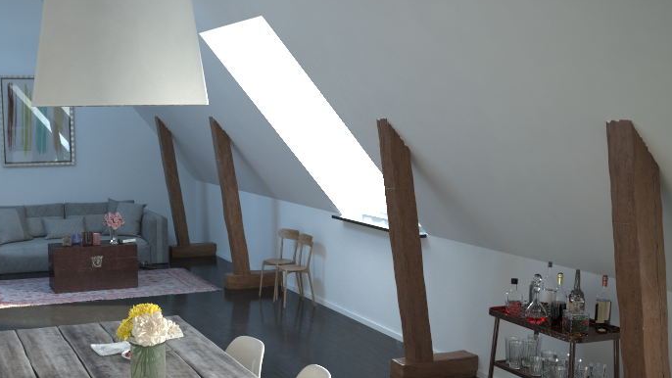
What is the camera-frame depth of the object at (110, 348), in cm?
422.9
